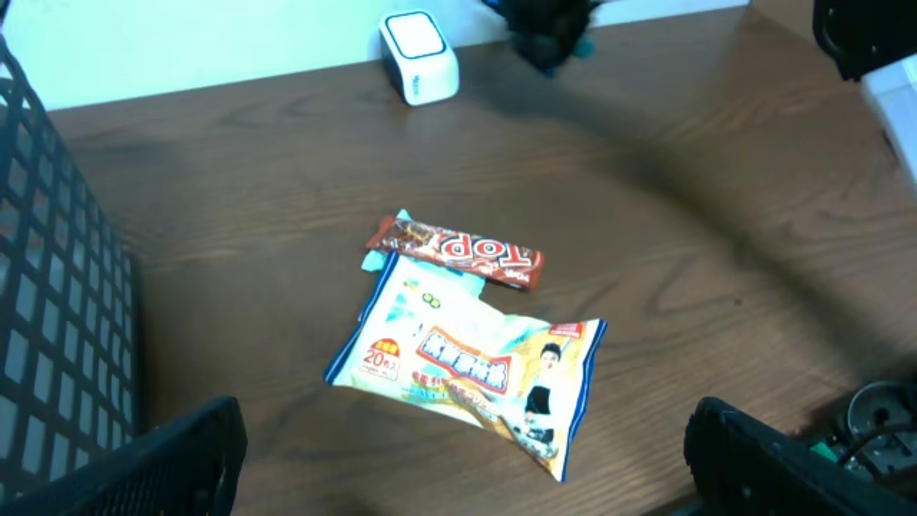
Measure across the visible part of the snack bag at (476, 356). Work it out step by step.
True size ~ 21.1 cm
Edges: (364, 309), (585, 402)
Size in pixels = sqrt((585 - 364)**2 + (402 - 309)**2) = 240 px
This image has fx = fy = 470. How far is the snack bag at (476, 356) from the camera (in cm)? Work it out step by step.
Distance from the camera = focal length * true size / size in pixels = 470 * 21.1 / 240 = 41.3 cm
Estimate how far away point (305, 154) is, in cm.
60.8
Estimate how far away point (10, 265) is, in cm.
23.2
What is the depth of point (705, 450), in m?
0.088
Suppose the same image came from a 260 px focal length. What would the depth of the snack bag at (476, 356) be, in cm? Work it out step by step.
Distance from the camera = focal length * true size / size in pixels = 260 * 21.1 / 240 = 22.9 cm
